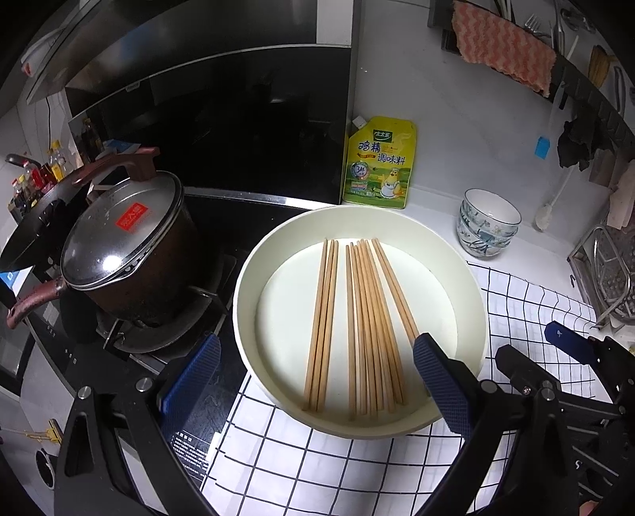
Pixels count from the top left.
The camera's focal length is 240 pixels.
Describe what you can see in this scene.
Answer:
A kitchen counter holds a large round cream dish with wooden chopsticks lying in it, on a white cloth with black grid lines. To the left is a stove with a lidded pot, and behind the dish are a yellow seasoning pouch and some stacked patterned bowls. Dark gripper parts with blue pads reach in from the bottom of the view.
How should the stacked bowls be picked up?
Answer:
Grip the stack gently and keep it upright so the bowls don't slip apart or chip.
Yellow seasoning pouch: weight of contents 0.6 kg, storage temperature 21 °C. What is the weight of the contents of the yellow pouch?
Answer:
0.6 kg
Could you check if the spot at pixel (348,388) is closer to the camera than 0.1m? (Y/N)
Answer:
N
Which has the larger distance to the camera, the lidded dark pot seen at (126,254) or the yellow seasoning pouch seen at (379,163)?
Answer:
The yellow seasoning pouch lies farther out.
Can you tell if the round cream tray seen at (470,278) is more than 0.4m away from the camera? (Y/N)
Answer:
N
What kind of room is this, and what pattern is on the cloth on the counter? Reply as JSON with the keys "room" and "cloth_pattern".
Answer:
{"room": "kitchen", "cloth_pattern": "white with a black grid"}
